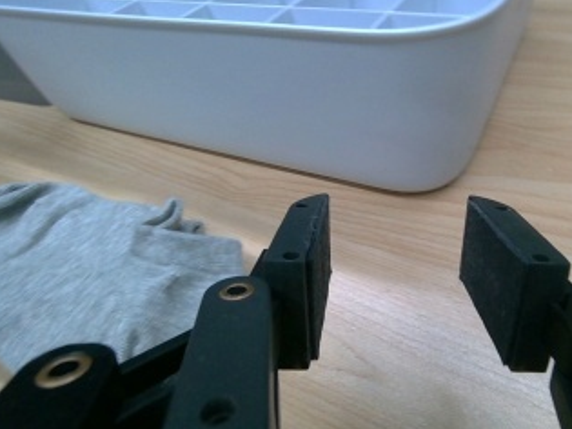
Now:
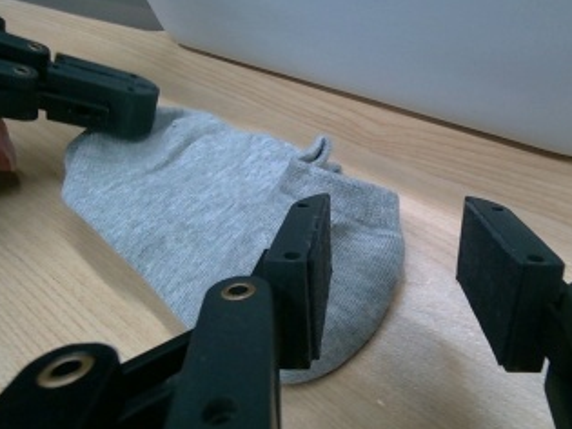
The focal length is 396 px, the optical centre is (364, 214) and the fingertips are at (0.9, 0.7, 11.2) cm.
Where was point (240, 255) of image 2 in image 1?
[88, 320]
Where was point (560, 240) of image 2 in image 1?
[385, 268]
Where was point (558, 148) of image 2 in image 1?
[393, 184]
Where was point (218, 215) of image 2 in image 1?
[77, 285]
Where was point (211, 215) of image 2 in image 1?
[70, 287]
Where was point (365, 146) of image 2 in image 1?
[230, 200]
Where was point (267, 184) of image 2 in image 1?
[126, 249]
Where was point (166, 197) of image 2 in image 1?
[23, 277]
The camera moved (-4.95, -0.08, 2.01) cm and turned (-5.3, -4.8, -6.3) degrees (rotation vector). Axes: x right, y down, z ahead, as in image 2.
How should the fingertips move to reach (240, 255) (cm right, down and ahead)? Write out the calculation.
Match in image 1: (88, 320)
Lens distortion: small
Without the rotation = (88, 320) rotated by (5.3, 4.8, 6.3) degrees = (131, 250)
Parallax in x = 131 − 240 = -109 px
Pixels from centre = 131 − 364 = -233 px
Depth = (focal length × move right − pixels from centre × move ahead) ÷ parallax = (396 × (-4.95) − (-233) × 2.01) ÷ (-109) = (-1960.2 − (-468.33)) ÷ (-109) = -1491.87 ÷ (-109) = 13.7 cm
Right of the camera = (x − centre x) × depth ÷ focal length = (240 − 364) × 13.7 ÷ 396 = -4.3 cm
Down from the camera = (y − centre y) × depth ÷ focal length = (255 − 214) × 13.7 ÷ 396 = 1.4 cm
Offset = (right, down, depth) − fingertips = (-4.3, 1.4, 13.7) − (0.9, 0.7, 11.2) = (-5.2, 0.7, 2.5) cm
Between the fingers? no
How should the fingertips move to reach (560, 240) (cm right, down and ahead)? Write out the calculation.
Match in image 1: (385, 268)
Lens distortion: small
Without the rotation = (385, 268) rotated by (5.3, 4.8, 6.3) degrees = (414, 235)
Parallax in x = 414 − 560 = -146 px
Pixels from centre = 414 − 364 = 50 px
Depth = (focal length × move right − pixels from centre × move ahead) ÷ parallax = (396 × (-4.95) − 50 × 2.01) ÷ (-146) = (-1960.2 − 100.5) ÷ (-146) = -2060.7 ÷ (-146) = 14.1 cm
Right of the camera = (x − centre x) × depth ÷ focal length = (560 − 364) × 14.1 ÷ 396 = 7.0 cm
Down from the camera = (y − centre y) × depth ÷ focal length = (240 − 214) × 14.1 ÷ 396 = 0.9 cm
Offset = (right, down, depth) − fingertips = (7.0, 0.9, 14.1) − (0.9, 0.7, 11.2) = (6.1, 0.2, 2.9) cm
Between the fingers? no
